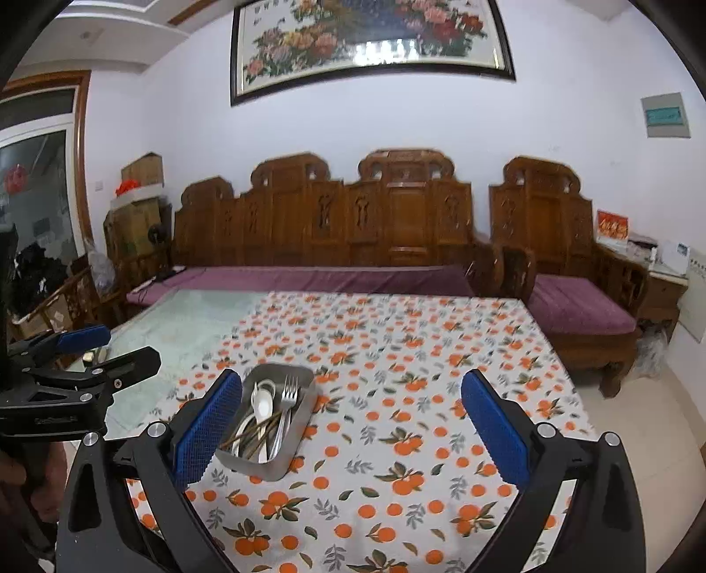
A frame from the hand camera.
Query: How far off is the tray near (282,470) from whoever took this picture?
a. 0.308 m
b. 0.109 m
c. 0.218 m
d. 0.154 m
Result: a
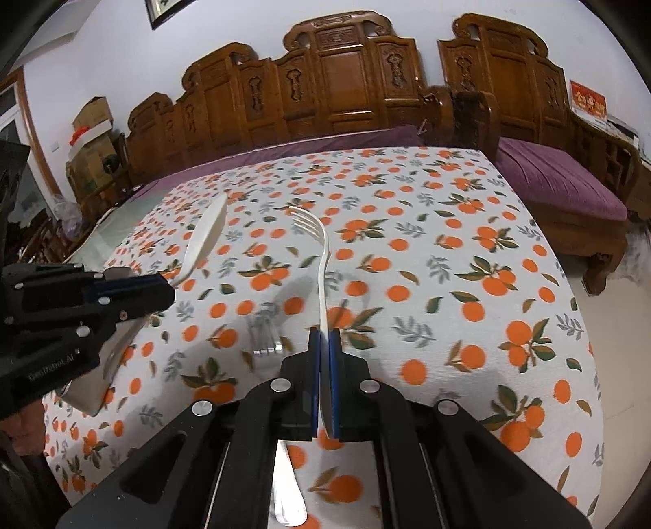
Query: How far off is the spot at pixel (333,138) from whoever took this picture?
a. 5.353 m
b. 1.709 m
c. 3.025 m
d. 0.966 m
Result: d
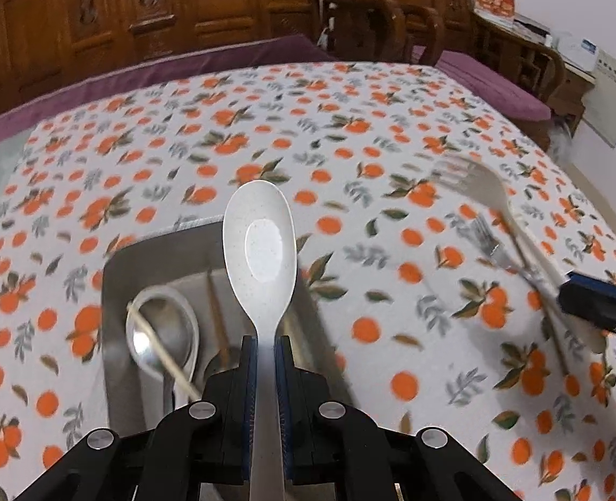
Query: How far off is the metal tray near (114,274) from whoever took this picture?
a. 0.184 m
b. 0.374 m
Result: a
